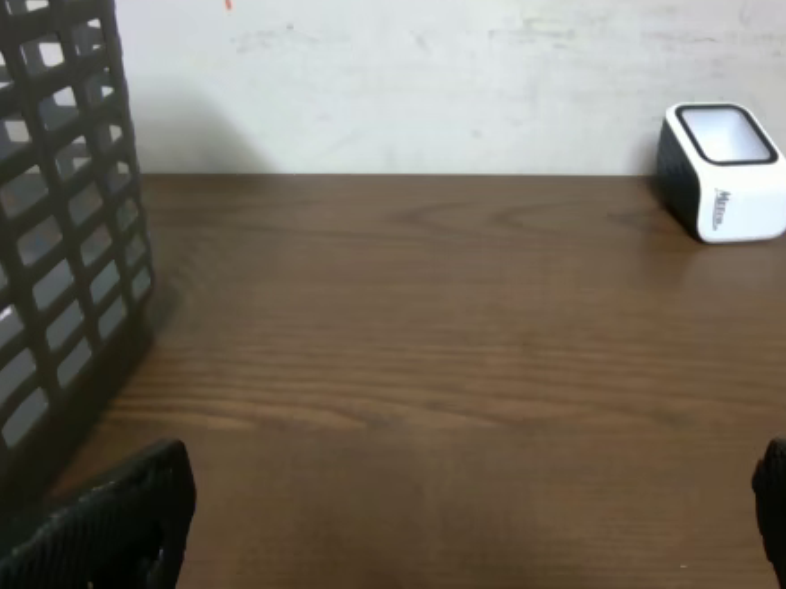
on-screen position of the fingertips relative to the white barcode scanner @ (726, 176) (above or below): below
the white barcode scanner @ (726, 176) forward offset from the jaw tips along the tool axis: 39 cm
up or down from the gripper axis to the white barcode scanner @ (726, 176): down
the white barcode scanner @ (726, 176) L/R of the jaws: right
